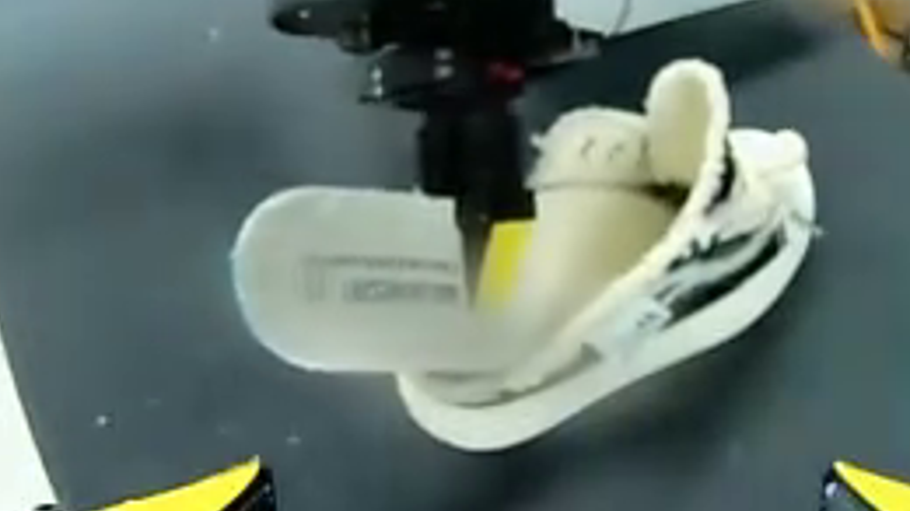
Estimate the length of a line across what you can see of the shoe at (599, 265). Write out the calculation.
Real size ≈ 12.0 cm
Endpoints: (541, 148), (654, 374)
Size in the image = √((654 - 541)² + (374 - 148)²) = 253 px
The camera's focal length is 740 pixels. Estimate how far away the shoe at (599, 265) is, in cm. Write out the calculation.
Depth = focal length × real size / size in the image = 740 × 12.0 / 253 = 35.1 cm
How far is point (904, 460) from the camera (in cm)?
35.7
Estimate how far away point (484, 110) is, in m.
0.295
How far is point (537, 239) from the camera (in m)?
0.323
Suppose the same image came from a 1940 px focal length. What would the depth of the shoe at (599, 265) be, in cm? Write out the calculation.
Depth = focal length × real size / size in the image = 1940 × 12.0 / 253 = 92.0 cm
